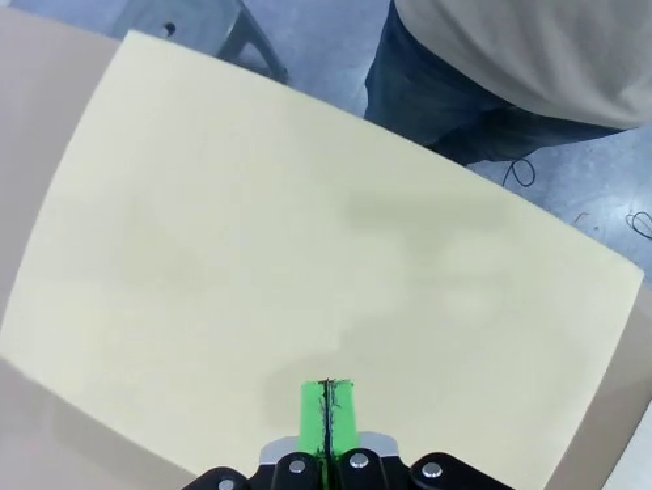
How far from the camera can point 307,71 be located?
1.251 metres

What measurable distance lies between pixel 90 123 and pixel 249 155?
0.334 ft

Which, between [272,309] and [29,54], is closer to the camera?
[272,309]

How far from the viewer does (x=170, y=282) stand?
247mm

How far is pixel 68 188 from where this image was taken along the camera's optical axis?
253mm

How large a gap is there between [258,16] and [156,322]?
1.257 metres

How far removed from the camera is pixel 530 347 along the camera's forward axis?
0.228 m

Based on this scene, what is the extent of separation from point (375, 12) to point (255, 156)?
45.62 inches

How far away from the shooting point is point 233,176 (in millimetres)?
245

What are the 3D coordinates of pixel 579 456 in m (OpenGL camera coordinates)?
(0.234, -0.193, -0.368)

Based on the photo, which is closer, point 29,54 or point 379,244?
point 379,244

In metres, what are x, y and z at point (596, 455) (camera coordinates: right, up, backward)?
(0.252, -0.193, -0.365)

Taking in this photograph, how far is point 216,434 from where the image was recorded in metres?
0.243

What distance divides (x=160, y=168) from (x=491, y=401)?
0.216 meters

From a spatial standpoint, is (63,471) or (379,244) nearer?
(379,244)

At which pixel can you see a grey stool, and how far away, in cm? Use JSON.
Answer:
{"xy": [197, 17], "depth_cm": 90.7}

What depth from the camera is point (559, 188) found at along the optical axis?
3.936 feet

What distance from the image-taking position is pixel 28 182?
0.420 metres
